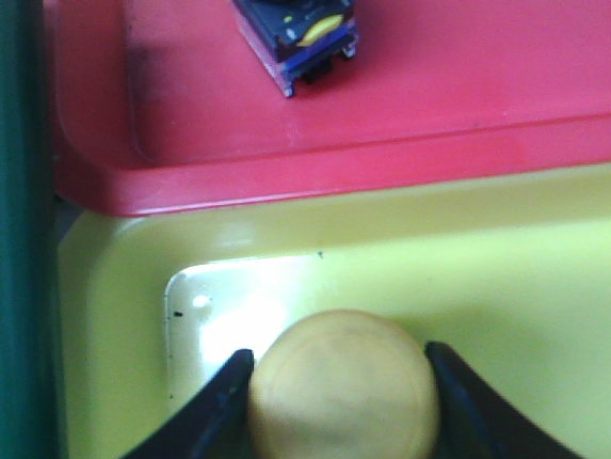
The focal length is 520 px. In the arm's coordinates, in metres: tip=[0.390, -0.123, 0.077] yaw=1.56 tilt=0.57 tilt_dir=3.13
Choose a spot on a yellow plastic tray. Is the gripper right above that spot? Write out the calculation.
Yellow plastic tray: at (546, 272)
Where the gripper would land: (351, 388)
Offset right in the image ≈ 0.070 m
Offset up in the image ≈ 0.035 m
Image right, in the arm's axes = (cos(yaw), sin(yaw)) = (cos(1.56), sin(1.56)) = (0.011, 1.000)
Image up, in the arm's axes = (-sin(yaw), cos(yaw)) = (-1.000, 0.011)
Move = offset right × image right + offset up × image up = 0.070 × (0.011, 1.000) + 0.035 × (-1.000, 0.011) = (-0.034, 0.070) m
Target = tip + move = (0.390, -0.123) + (-0.034, 0.070) = (0.356, -0.053) m
Length of the move = √((-0.034)² + 0.070²) = 0.078 m
Lined up (within 0.02 m)? 0.078 ≥ 0.02, so no
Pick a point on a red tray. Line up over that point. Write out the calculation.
Red tray: at (459, 90)
Where the gripper would land: (351, 388)
Offset right in the image ≈ 0.043 m
Offset up in the image ≈ 0.101 m
Image right, in the arm's axes = (cos(yaw), sin(yaw)) = (cos(1.56), sin(1.56)) = (0.011, 1.000)
Image up, in the arm's axes = (-sin(yaw), cos(yaw)) = (-1.000, 0.011)
Move = offset right × image right + offset up × image up = 0.043 × (0.011, 1.000) + 0.101 × (-1.000, 0.011) = (-0.101, 0.044) m
Target = tip + move = (0.390, -0.123) + (-0.101, 0.044) = (0.289, -0.079) m
Length of the move = √((-0.101)² + 0.044²) = 0.110 m
Lined up already (within 0.02 m)? 0.110 ≥ 0.02, so no
